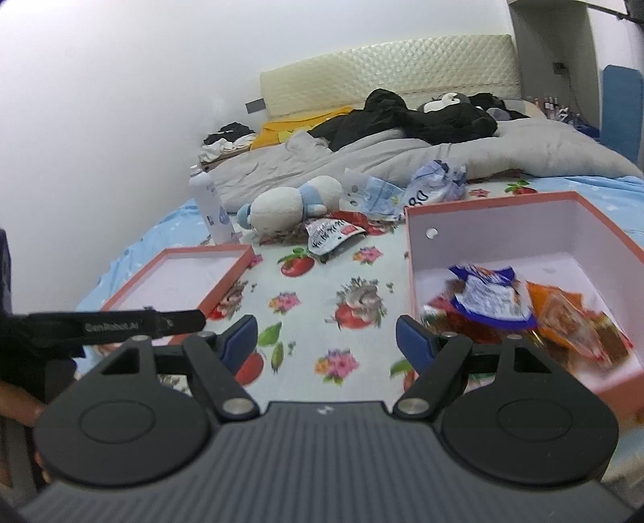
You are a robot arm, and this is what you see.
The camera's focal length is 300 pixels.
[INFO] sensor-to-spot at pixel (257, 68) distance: 193.5 centimeters
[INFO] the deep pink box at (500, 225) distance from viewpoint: 41.6 centimeters
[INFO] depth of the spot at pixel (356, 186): 72.2 centimeters
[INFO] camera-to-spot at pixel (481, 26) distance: 138.0 centimeters
